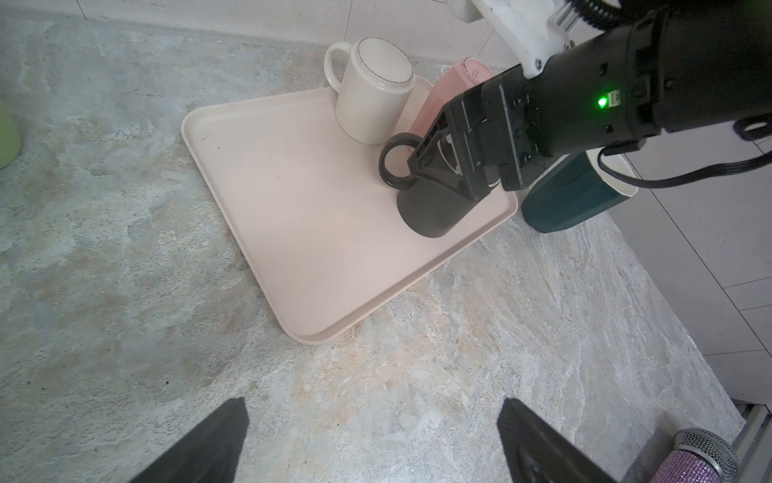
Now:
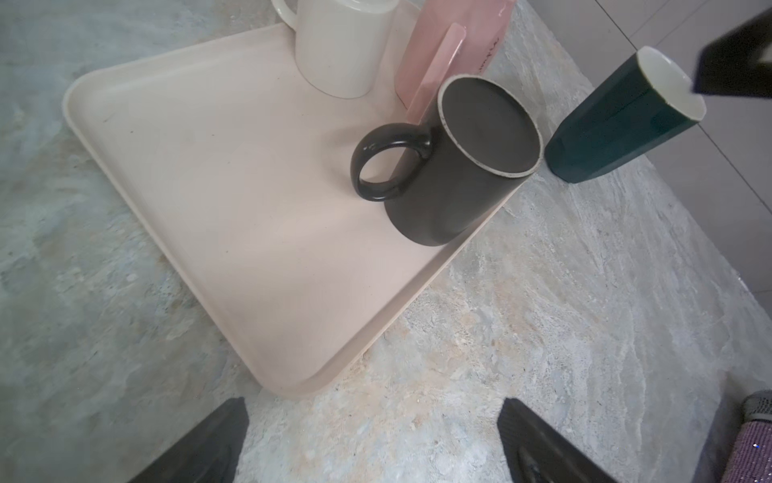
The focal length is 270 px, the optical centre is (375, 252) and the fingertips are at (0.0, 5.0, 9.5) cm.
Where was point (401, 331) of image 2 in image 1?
[385, 317]
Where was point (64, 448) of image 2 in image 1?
[151, 343]
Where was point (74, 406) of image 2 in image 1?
[159, 318]
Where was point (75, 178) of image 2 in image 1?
[179, 173]
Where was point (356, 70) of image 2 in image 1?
[378, 125]
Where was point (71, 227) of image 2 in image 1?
[172, 204]
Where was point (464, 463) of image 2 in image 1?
[421, 423]
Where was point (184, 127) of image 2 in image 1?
[253, 149]
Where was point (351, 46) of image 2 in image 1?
[376, 110]
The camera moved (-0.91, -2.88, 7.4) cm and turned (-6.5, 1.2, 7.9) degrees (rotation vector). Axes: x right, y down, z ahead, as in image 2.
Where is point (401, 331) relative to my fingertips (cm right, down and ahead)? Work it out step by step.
Same point in image 1: (385, 317)
Lens distortion: small
With the camera's turn undone = (385, 317) rotated by (6.5, -1.2, -7.9) degrees = (386, 284)
Shift in y = 284 - 331 = -47 px
Pixels from centre = 284 - 252 = 32 px
Depth = (focal length × move down - pixels from centre × move ahead) / shift = (270 × (-2.88) - 32 × 7.4) / (-47) = (-777.6 - 236.8) / (-47) = -1014.4 / (-47) = 21.6 cm
Right of the camera ≈ 2.1 cm
Down from the camera ≈ 5.9 cm
From the fingertips = (right, down, depth) - fingertips = (2.1, 5.9, 21.6) - (0.0, 5.0, 9.5) = (2.1, 0.9, 12.1) cm
Between the fingers? no
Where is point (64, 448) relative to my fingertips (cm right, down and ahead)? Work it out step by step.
Same point in image 1: (151, 343)
Lens distortion: small
With the camera's turn undone = (151, 343) rotated by (6.5, -1.2, -7.9) degrees = (162, 341)
Shift in y = 341 - 448 = -107 px
Pixels from centre = 341 - 252 = 89 px
Depth = (focal length × move down - pixels from centre × move ahead) / shift = (270 × (-2.88) - 89 × 7.4) / (-107) = (-777.6 - 658.6) / (-107) = -1436.2 / (-107) = 13.4 cm
Right of the camera ≈ -15.6 cm
Down from the camera ≈ 9.1 cm
From the fingertips = (right, down, depth) - fingertips = (-15.6, 9.1, 13.4) - (0.0, 5.0, 9.5) = (-15.6, 4.1, 3.9) cm
Between the fingers? no
